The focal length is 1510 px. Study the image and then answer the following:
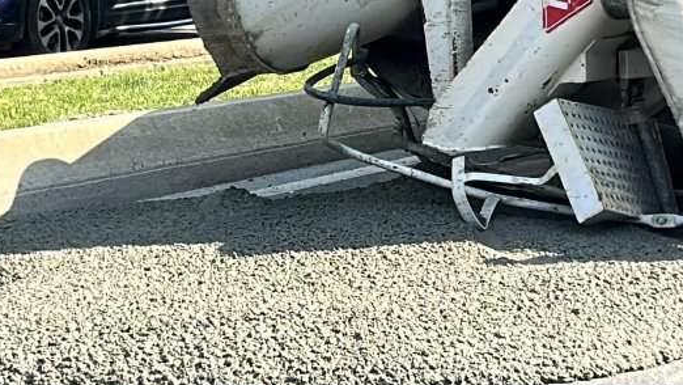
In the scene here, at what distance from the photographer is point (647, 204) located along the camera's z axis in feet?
16.8

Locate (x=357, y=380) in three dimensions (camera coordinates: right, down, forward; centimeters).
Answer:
(4, 48, 391)

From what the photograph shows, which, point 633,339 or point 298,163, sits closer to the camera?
point 633,339

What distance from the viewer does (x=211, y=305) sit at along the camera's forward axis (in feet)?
14.5

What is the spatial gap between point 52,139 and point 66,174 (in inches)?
6.5

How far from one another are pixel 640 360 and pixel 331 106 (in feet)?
6.80

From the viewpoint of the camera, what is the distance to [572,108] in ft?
16.8

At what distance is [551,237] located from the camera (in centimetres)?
496

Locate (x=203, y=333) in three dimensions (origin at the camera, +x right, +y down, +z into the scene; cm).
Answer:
(-38, 39, 418)

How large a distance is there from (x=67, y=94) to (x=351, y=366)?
489cm

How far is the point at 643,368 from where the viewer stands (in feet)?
13.2

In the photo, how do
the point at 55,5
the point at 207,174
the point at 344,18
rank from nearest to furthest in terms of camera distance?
the point at 344,18
the point at 207,174
the point at 55,5

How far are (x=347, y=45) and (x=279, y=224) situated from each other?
70 centimetres

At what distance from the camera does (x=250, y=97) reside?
7.51 meters

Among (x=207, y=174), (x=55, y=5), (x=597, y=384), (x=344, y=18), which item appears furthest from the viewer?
(x=55, y=5)

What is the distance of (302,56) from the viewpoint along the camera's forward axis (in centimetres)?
562

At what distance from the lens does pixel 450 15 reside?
540 centimetres

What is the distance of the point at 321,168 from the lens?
717 centimetres

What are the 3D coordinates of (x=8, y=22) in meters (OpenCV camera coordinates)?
(-2.29, -1.17, 10.48)

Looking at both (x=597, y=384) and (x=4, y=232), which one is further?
(x=4, y=232)

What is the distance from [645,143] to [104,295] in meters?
1.96

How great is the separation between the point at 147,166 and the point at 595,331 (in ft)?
9.57

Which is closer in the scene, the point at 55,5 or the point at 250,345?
the point at 250,345
